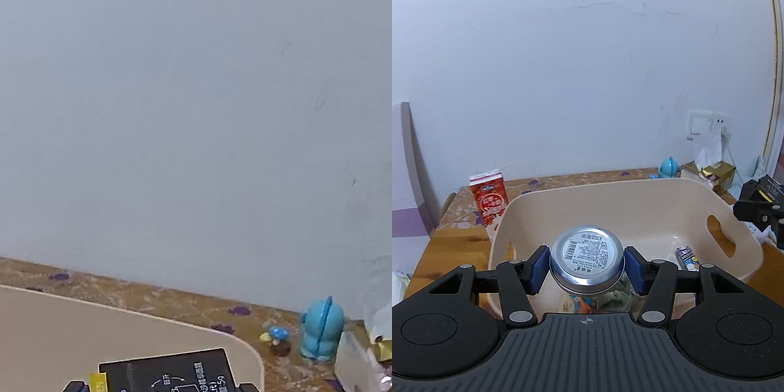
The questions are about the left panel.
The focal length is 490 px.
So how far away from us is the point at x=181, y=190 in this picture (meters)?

around 0.600 m

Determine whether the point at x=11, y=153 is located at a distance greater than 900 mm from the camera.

no

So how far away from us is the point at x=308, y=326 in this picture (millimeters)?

around 497 mm

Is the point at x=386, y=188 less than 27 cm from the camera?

no

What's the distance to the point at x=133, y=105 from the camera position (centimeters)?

around 58.9 cm

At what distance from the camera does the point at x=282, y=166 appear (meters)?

around 0.565 m

